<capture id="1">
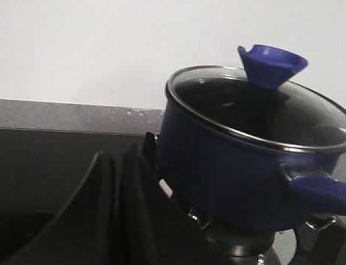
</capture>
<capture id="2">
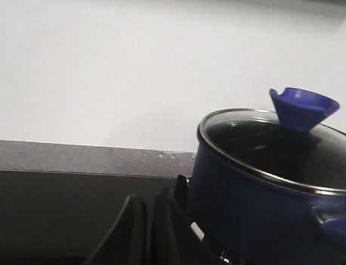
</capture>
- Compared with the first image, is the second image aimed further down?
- no
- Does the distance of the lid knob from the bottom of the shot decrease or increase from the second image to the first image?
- increase
